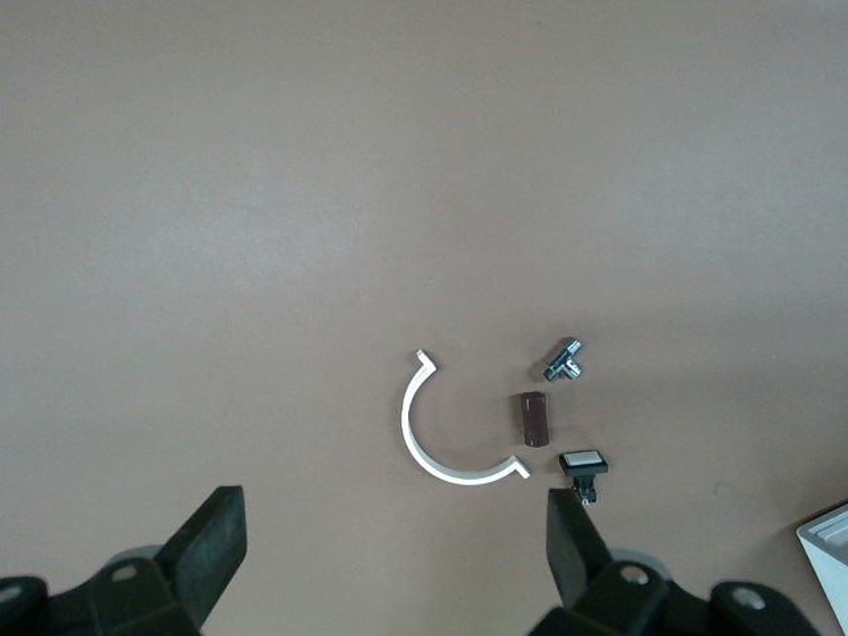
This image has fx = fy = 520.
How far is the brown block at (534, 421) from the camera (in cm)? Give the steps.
Real size ~ 6.5 cm
Endpoints: (532, 393), (537, 447)
Size in the image = sqrt((537 - 532)**2 + (447 - 393)**2) = 54 px
Distance from the camera = focal length * real size / size in the image = 520 * 6.5 / 54 = 62.6 cm
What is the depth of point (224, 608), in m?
0.654
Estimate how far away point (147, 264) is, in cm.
60.8
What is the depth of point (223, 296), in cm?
61.3
